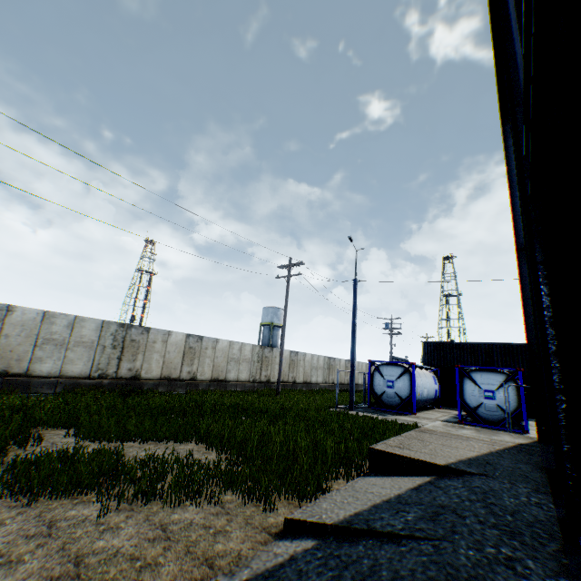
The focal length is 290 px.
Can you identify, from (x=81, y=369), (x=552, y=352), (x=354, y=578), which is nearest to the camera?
(x=354, y=578)

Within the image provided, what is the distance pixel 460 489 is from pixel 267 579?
3.36 meters

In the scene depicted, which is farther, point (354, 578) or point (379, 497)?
point (379, 497)

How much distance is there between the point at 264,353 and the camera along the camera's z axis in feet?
79.7

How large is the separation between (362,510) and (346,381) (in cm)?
3245

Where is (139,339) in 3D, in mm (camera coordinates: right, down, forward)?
(-8528, 2792, 16391)

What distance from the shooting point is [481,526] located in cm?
331

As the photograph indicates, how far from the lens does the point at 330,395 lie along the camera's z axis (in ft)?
71.5

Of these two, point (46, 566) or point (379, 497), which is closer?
point (46, 566)

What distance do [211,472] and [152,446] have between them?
285 centimetres

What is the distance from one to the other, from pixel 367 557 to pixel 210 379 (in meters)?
18.3

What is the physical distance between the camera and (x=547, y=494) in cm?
454

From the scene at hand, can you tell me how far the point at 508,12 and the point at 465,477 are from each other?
8.43m

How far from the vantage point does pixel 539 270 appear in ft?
13.3

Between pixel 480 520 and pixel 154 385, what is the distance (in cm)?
1696

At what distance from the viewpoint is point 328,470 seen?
6.29 m

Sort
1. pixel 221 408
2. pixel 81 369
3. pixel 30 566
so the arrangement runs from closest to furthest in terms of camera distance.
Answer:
pixel 30 566 → pixel 221 408 → pixel 81 369

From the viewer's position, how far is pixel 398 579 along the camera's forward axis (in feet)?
8.09

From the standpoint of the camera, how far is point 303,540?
370 centimetres

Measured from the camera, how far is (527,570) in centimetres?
259

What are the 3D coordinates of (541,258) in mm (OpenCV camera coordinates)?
(3527, -453, 4082)

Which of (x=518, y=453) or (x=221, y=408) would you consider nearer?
(x=518, y=453)

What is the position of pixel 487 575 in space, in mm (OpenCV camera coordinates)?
(1685, 2428, 2479)
